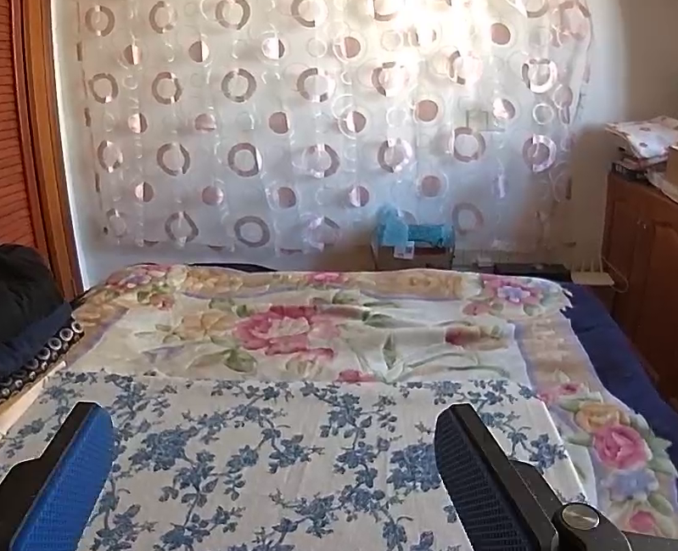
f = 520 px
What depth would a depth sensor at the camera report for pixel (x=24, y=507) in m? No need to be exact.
0.08 meters.
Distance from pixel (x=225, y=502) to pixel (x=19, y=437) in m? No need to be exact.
0.20 meters.
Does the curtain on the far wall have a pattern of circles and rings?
Yes, the curtain is decorated with circles and rings.
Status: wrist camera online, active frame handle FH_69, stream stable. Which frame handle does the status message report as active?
The active frame handle is FH_69.
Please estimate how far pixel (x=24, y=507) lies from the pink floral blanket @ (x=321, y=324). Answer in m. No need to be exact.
1.17 meters.
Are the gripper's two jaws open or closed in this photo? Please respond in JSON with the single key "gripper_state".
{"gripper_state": "open"}
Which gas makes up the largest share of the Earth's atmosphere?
Nitrogen makes up the largest share of the Earth's atmosphere.
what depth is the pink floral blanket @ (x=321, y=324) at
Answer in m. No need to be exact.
1.25 meters.
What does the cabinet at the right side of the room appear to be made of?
Brown wood
